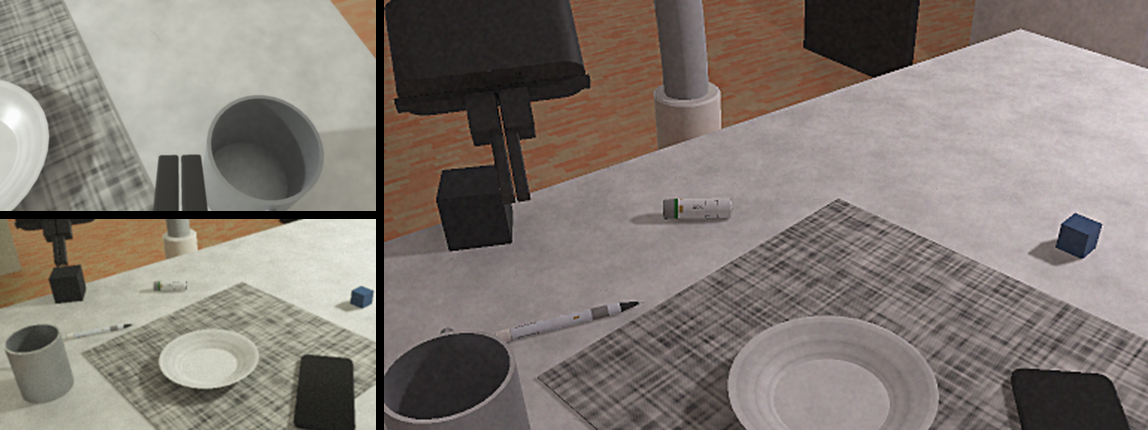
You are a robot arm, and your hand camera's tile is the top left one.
Input: Find: distance between gripper tips and the mug.
a. 5.2 in
b. 8.1 in
c. 3.4 in
d. 2.2 in
Output: b
